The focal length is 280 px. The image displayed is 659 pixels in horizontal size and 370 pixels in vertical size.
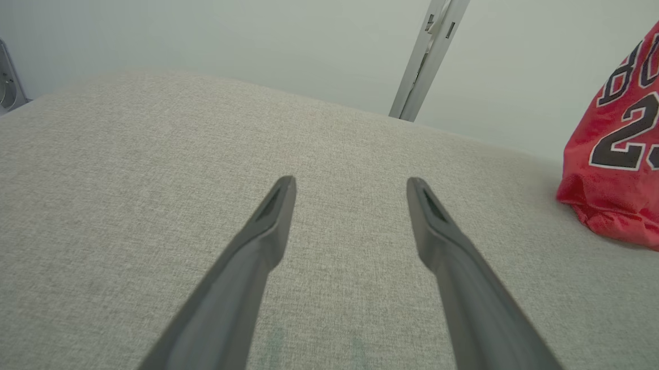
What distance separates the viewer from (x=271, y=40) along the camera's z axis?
0.619m

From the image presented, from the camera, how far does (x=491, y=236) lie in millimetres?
251

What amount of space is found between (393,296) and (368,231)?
0.054 metres

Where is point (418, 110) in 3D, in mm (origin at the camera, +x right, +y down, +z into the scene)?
(238, -202, 716)

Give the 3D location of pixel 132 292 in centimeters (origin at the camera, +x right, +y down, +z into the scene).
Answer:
(-11.2, 6.2, 16.2)

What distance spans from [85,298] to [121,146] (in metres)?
0.140

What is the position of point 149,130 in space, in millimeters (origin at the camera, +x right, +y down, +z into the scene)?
(-174, -53, 269)

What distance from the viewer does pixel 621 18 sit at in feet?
1.799

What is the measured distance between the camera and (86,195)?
0.659 ft

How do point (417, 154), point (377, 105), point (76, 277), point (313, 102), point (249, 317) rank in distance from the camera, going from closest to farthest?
point (249, 317) → point (76, 277) → point (417, 154) → point (313, 102) → point (377, 105)

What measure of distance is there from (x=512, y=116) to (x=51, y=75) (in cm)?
121.8

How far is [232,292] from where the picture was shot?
6.5cm

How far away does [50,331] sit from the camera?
0.141 metres

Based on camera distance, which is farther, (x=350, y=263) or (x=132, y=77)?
(x=132, y=77)

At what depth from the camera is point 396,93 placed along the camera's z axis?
69.0 centimetres

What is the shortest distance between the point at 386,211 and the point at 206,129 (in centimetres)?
20.0

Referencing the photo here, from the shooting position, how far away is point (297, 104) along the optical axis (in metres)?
0.387

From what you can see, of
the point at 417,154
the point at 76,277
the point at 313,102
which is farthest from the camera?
the point at 313,102

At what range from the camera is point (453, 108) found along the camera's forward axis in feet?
2.329

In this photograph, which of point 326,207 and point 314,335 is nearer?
point 314,335

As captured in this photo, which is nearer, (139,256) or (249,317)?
(249,317)

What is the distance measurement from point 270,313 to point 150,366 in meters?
0.124

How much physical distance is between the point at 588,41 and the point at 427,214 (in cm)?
84.7
